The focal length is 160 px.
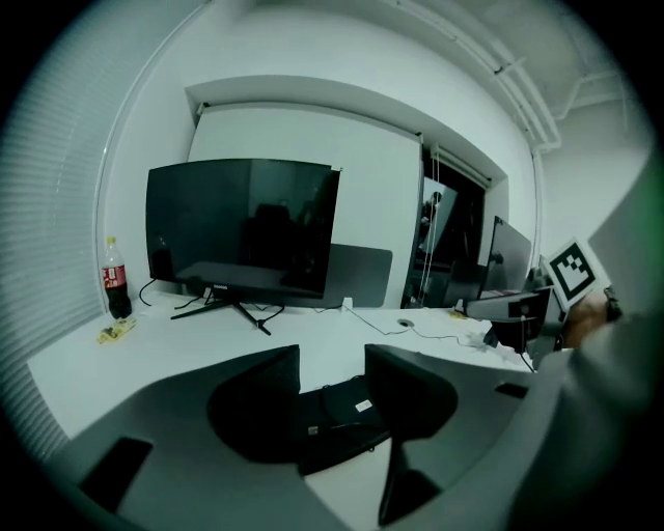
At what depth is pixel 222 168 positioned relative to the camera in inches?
12.96

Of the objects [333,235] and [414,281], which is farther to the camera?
[414,281]

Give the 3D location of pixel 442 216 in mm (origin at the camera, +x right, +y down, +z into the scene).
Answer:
(819, -374, 983)

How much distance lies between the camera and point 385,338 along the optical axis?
1.442 ft

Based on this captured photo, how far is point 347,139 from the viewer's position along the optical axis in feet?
2.208

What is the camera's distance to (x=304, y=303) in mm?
583

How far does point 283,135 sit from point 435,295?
1.405 meters

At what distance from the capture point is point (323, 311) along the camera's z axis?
0.583 m

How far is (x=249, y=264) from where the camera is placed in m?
0.407

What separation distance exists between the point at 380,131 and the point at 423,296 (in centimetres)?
105.7

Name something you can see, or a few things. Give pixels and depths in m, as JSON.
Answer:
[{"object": "keyboard", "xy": [338, 410], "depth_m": 0.199}]

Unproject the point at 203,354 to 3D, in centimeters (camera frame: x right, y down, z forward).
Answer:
(-29.0, 20.0, 27.3)

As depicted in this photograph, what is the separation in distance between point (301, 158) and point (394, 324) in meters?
0.832

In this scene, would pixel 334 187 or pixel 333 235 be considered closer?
pixel 334 187

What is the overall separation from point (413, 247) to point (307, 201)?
72.6 centimetres

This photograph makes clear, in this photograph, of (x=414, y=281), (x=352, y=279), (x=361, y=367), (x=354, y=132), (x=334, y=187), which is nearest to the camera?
(x=361, y=367)

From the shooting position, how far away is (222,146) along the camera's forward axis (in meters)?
0.581

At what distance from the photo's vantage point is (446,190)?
37.25 inches
